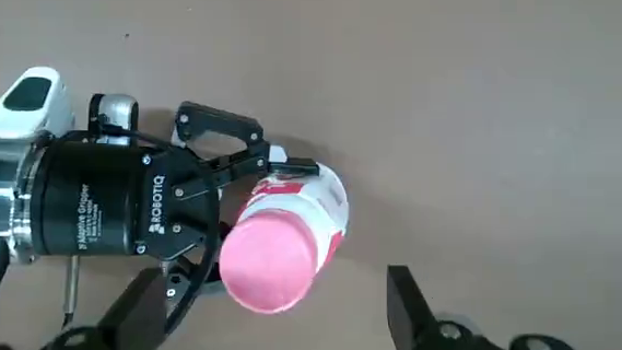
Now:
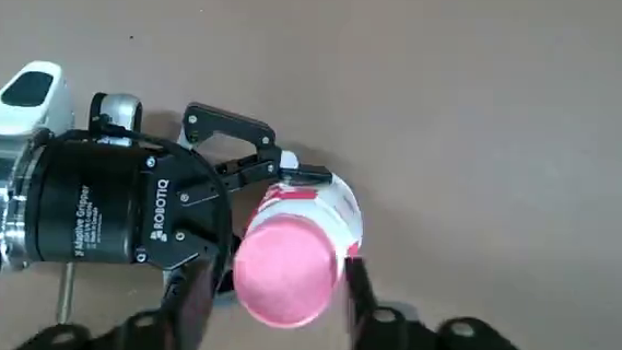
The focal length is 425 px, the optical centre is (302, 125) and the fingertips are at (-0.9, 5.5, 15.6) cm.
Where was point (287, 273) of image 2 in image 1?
[271, 263]
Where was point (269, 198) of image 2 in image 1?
[256, 193]
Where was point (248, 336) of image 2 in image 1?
[235, 320]
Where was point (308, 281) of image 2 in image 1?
[291, 270]
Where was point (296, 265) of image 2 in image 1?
[280, 255]
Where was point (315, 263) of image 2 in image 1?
[298, 253]
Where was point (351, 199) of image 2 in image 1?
[338, 190]
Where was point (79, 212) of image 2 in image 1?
[80, 209]
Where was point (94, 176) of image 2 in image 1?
[93, 175]
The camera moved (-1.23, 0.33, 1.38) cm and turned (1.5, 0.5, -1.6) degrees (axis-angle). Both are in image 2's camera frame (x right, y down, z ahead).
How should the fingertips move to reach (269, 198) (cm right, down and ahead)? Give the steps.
Match in image 1: (256, 193)
Lens distortion: small
Without the rotation = (256, 193) rotated by (-1.5, -0.5, 1.6) degrees = (250, 203)
Parallax in x = 250 - 269 = -19 px
Pixels from centre = 250 - 302 = -52 px
Depth = (focal length × move right - pixels from centre × move ahead) / parallax = (425 × (-1.23) - (-52) × 1.38) / (-19) = (-522.75 - (-71.76)) / (-19) = -450.99 / (-19) = 23.7 cm
Right of the camera = (x - centre x) × depth / focal length = (269 - 302) × 23.7 / 425 = -1.8 cm
Down from the camera = (y - centre y) × depth / focal length = (198 - 125) × 23.7 / 425 = 4.1 cm
Offset = (right, down, depth) - fingertips = (-1.8, 4.1, 23.7) - (-0.9, 5.5, 15.6) = (-0.9, -1.4, 8.1) cm
Between the fingers? no
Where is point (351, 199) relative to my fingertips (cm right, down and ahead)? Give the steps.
Match in image 1: (338, 190)
Lens distortion: small
Without the rotation = (338, 190) rotated by (-1.5, -0.5, 1.6) degrees = (332, 202)
Parallax in x = 332 - 351 = -19 px
Pixels from centre = 332 - 302 = 30 px
Depth = (focal length × move right - pixels from centre × move ahead) / parallax = (425 × (-1.23) - 30 × 1.38) / (-19) = (-522.75 - 41.4) / (-19) = -564.15 / (-19) = 29.7 cm
Right of the camera = (x - centre x) × depth / focal length = (351 - 302) × 29.7 / 425 = 3.4 cm
Down from the camera = (y - centre y) × depth / focal length = (199 - 125) × 29.7 / 425 = 5.2 cm
Offset = (right, down, depth) - fingertips = (3.4, 5.2, 29.7) - (-0.9, 5.5, 15.6) = (4.3, -0.3, 14.1) cm
Between the fingers? no
